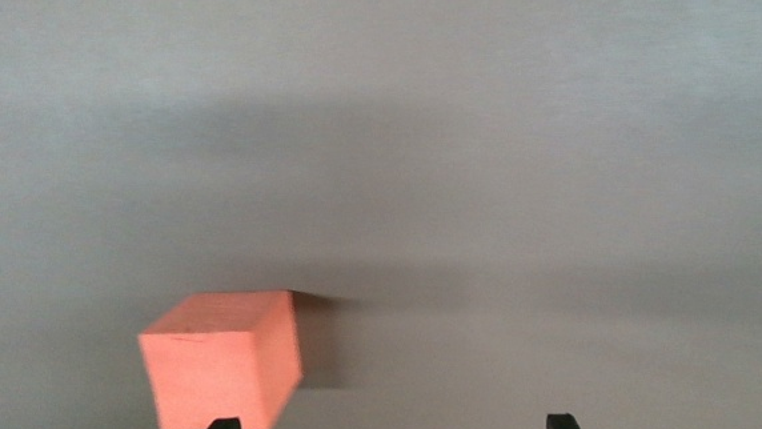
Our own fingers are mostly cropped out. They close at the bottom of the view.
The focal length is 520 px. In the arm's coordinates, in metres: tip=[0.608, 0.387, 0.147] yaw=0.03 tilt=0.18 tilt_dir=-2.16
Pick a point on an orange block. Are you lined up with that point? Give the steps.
Orange block: at (220, 353)
Spot straight below the gripper: (433, 275)
Gap right in the picture ≈ -0.100 m
Gap up in the picture ≈ -0.020 m
Picture right, in the arm's axes = (cos(yaw), sin(yaw)) = (cos(0.03), sin(0.03)) = (1.000, 0.030)
Picture up, in the arm's axes = (-sin(yaw), cos(yaw)) = (-0.030, 1.000)
Move = gap right × picture right + gap up × picture up = -0.100 × (1.000, 0.030) + (-0.020) × (-0.030, 1.000) = (-0.099, -0.023) m
New position = tip + move = (0.608, 0.387) + (-0.099, -0.023) = (0.509, 0.364) m
Distance to move = √((-0.099)² + (-0.023)²) = 0.102 m
Lined up (within 0.02 m)? 0.102 ≥ 0.02, so no
